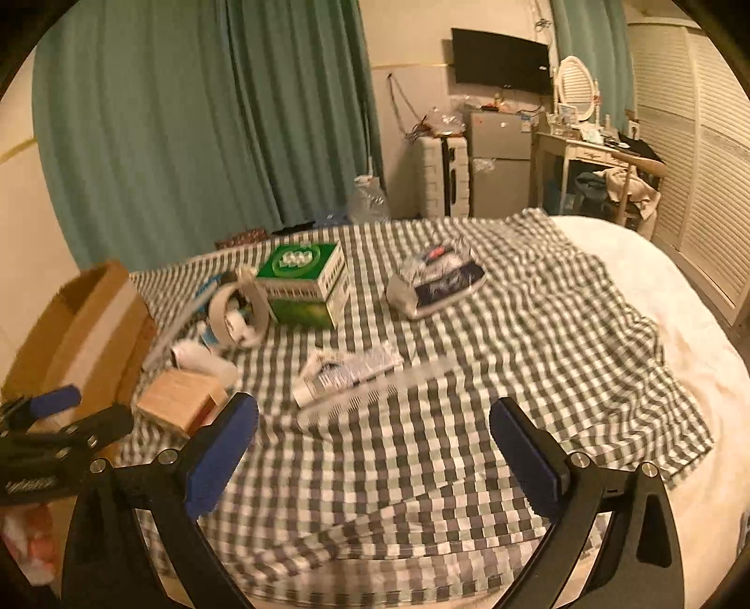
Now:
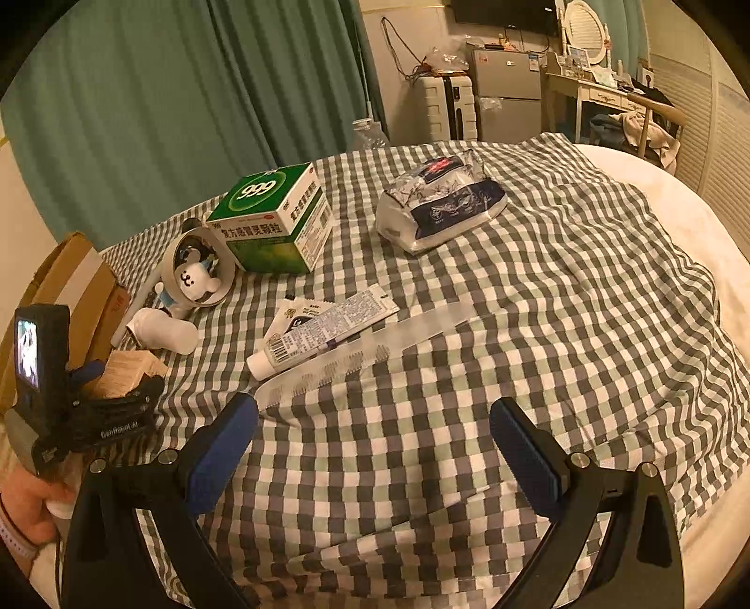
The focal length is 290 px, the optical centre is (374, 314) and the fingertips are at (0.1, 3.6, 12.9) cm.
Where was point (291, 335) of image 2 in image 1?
[327, 375]
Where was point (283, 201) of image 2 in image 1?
[321, 273]
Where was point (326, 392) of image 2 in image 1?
[354, 415]
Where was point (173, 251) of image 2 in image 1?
[223, 301]
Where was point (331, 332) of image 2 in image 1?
[356, 375]
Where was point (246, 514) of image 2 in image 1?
[292, 502]
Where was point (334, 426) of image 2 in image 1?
[358, 439]
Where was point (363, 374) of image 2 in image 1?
[380, 403]
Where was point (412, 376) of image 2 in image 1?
[414, 406]
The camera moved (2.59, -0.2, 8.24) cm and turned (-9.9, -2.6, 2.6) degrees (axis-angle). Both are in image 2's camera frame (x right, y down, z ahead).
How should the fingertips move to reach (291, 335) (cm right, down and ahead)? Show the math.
Same point in image 1: (327, 375)
Lens distortion: small
Without the rotation = (327, 375) rotated by (9.9, 2.6, -2.6) degrees = (343, 326)
Parallax in x = 343 − 291 = 52 px
Pixels from centre = 343 − 374 = -31 px
Depth = (focal length × move right − pixels from centre × move ahead) ÷ parallax = (290 × 2.59 − (-31) × 8.24) ÷ 52 = (751.1 − (-255.44)) ÷ 52 = 1006.54 ÷ 52 = 19.4 cm
Right of the camera ≈ -5.8 cm
Down from the camera ≈ 1.5 cm
Offset = (right, down, depth) − fingertips = (-5.8, 1.5, 19.4) − (0.1, 3.6, 12.9) = (-5.9, -2.1, 6.5) cm
Between the fingers? no
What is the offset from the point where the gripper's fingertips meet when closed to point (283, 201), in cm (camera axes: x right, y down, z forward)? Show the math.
Same point in image 1: (321, 273)
Lens distortion: too large to triangulate
Estimated depth ≈ 20.5 cm
Right of the camera ≈ -7.1 cm
Down from the camera ≈ -8.8 cm
Offset = (right, down, depth) − fingertips = (-7.1, -8.8, 20.5) − (0.1, 3.6, 12.9) = (-7.2, -12.4, 7.6) cm
Between the fingers? no
